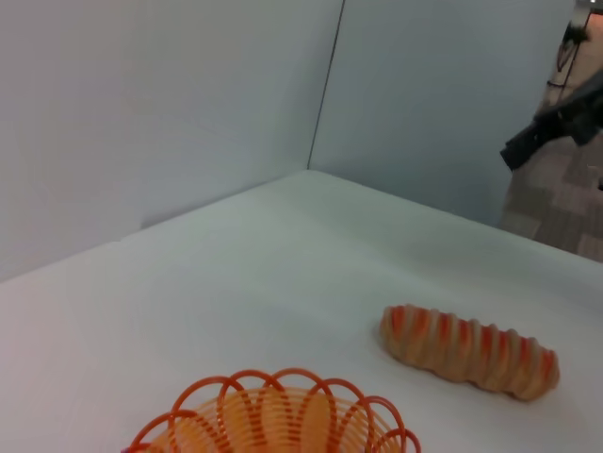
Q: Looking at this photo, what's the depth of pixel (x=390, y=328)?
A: 17.9 in, roughly.
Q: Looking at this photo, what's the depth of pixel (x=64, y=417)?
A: 13.3 in, roughly.
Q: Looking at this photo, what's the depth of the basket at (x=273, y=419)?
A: 12.8 in, roughly.
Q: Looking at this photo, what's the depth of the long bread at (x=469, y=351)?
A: 17.0 in, roughly.
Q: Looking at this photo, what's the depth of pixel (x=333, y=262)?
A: 23.7 in, roughly.
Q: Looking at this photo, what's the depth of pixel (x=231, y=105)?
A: 25.7 in, roughly.
